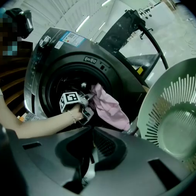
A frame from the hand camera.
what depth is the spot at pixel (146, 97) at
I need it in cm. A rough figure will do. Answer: Somewhere near 16 centimeters.
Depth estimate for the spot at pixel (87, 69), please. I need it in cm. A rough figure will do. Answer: About 25 centimeters from the camera.
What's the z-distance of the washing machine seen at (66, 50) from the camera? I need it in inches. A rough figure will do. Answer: I'd say 7 inches.
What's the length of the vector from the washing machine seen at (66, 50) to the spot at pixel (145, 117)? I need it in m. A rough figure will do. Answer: Around 0.41 meters, point to point.
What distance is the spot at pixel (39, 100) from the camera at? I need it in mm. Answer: I'd estimate 241 millimeters.
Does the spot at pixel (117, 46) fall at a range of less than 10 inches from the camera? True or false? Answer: false
